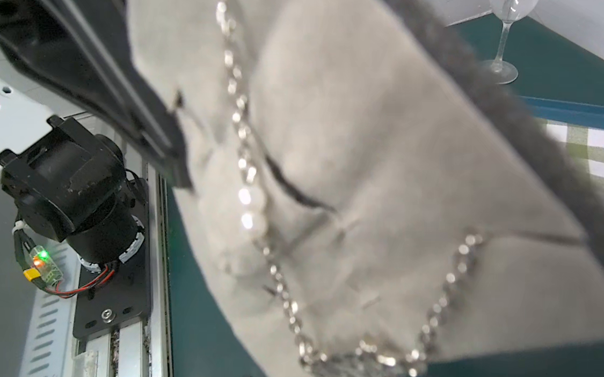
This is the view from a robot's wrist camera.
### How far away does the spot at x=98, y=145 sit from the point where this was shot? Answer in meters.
approximately 0.334 meters

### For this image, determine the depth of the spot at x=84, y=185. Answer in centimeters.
approximately 32.2 centimeters

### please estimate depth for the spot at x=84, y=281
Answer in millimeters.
approximately 407 millimeters

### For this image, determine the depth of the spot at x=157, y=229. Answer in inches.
approximately 17.7 inches

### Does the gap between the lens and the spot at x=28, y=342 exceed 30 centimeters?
yes

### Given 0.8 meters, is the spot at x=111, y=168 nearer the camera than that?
yes

